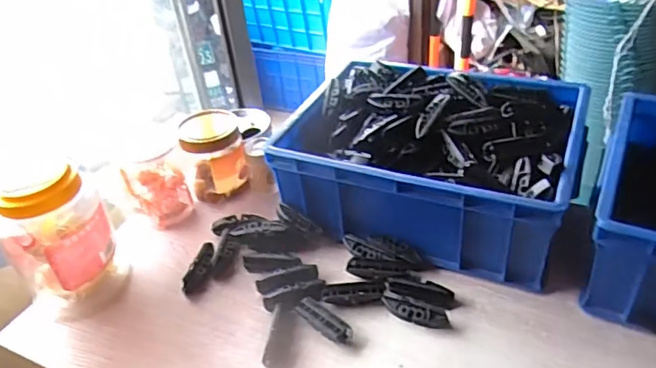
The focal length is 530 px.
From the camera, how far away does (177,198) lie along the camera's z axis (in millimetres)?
733

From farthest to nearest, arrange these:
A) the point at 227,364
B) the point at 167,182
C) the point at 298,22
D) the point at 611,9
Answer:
1. the point at 298,22
2. the point at 611,9
3. the point at 167,182
4. the point at 227,364

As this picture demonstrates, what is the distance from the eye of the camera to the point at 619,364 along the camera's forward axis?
512mm

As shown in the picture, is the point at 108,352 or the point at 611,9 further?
the point at 611,9

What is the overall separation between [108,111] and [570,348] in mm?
1242

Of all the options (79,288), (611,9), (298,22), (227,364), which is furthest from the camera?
(298,22)

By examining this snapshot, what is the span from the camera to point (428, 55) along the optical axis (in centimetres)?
212.6

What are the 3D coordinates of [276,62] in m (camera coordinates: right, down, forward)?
(-0.240, -0.565, 2.475)

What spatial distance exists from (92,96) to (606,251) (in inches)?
49.23

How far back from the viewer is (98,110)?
4.523ft

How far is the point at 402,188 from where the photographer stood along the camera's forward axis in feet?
1.884

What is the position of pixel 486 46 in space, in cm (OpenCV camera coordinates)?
(57.6, -50.0, 193.6)

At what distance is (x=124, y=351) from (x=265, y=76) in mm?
2051

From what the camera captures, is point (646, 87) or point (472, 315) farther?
point (646, 87)

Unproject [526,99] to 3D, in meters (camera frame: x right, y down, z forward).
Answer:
(0.255, -0.109, 0.685)

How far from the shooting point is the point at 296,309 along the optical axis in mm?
577

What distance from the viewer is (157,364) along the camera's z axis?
554mm

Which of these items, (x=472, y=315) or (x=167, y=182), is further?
(x=167, y=182)

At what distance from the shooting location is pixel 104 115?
1389 millimetres

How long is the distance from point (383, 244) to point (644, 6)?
1.237 meters

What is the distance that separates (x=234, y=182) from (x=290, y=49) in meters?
1.823

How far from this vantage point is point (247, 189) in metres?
0.779

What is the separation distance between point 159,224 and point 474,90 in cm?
44.8
